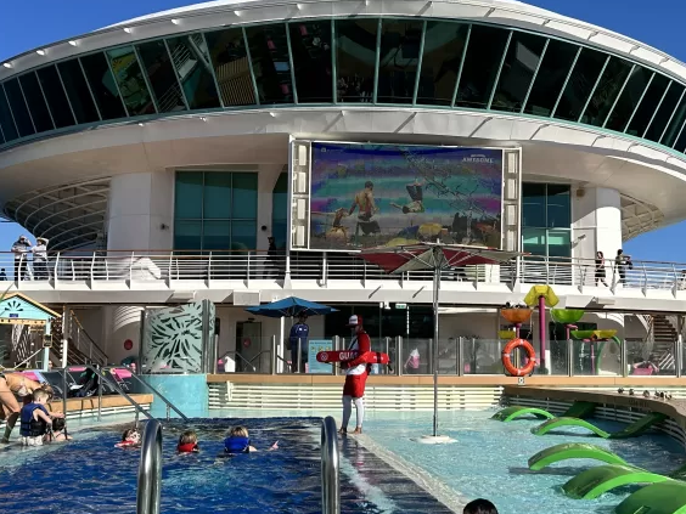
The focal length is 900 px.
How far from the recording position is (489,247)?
31.1 meters

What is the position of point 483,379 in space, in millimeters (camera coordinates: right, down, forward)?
(3431, 2986, 21981)

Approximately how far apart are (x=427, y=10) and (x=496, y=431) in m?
16.4

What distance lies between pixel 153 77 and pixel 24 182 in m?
10.0

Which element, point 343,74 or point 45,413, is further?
point 343,74

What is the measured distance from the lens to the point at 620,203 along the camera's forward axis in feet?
126

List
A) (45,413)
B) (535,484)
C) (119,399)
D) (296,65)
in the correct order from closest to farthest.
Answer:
(535,484), (45,413), (119,399), (296,65)

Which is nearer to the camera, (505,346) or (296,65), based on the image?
(505,346)

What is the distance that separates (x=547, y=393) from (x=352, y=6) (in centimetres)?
1426

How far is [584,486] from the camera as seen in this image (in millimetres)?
8616

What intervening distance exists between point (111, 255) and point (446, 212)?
41.2 feet

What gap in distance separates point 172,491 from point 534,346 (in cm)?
1998

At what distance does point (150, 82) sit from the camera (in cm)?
3084

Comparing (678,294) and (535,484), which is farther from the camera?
(678,294)

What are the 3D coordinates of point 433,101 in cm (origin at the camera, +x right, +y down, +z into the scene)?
(304, -521, 3000)

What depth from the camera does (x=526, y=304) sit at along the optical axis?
88.2 ft

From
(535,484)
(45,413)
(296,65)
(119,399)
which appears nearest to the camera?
(535,484)

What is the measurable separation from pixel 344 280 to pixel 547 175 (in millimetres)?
9567

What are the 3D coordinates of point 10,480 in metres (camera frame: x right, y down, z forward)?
(-3.58, 2.41, 9.93)

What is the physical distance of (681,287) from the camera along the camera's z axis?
1263 inches

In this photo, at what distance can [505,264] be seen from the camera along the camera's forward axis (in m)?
32.5

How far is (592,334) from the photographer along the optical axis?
90.3 ft

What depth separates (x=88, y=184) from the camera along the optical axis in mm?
37208
